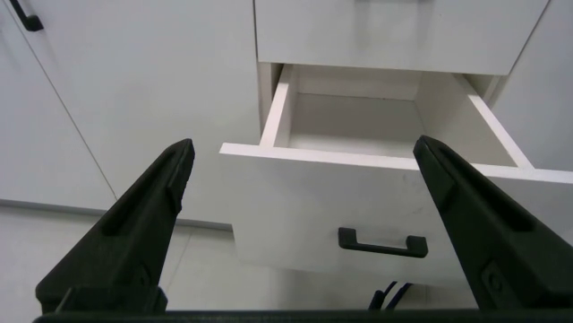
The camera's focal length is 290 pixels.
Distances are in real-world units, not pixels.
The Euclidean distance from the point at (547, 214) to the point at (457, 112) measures 0.24 m.
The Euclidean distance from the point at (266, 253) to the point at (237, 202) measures 0.11 m.
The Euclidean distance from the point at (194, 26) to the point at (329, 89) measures 0.35 m.
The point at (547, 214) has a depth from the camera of 0.30 m.
